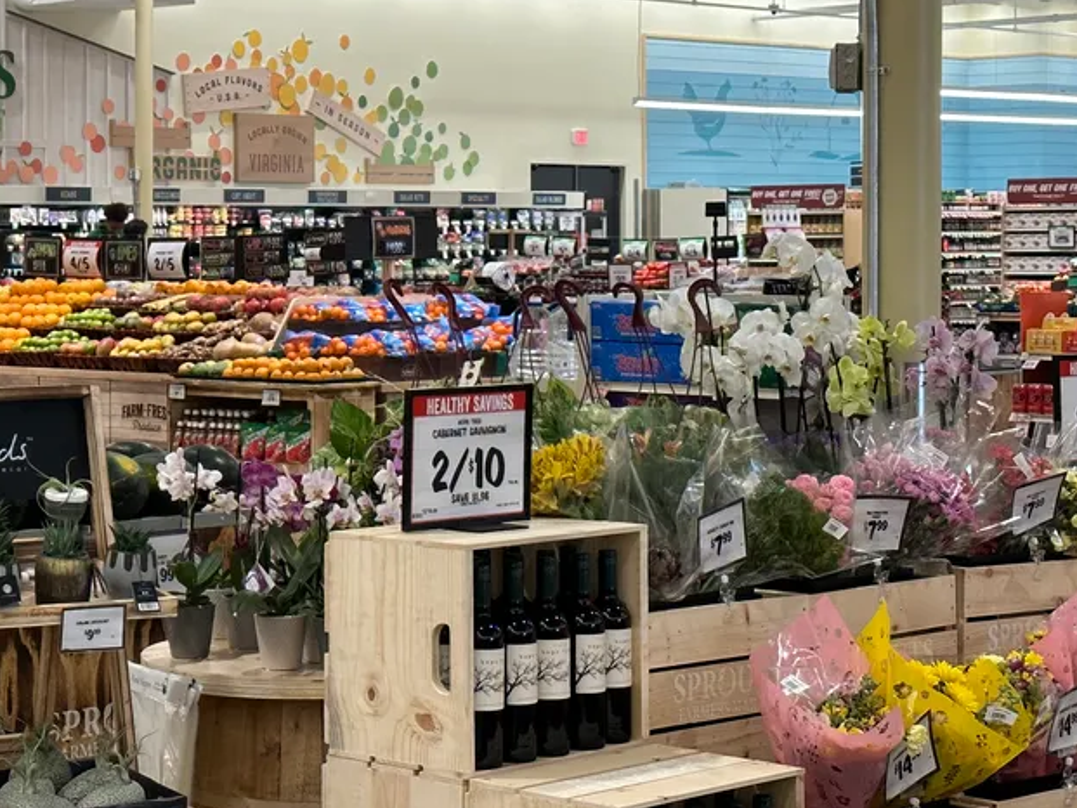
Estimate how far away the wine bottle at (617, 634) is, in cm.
375.8
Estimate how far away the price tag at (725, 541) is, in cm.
392.8
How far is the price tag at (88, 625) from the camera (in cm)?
412.5
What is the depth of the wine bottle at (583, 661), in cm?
371.5
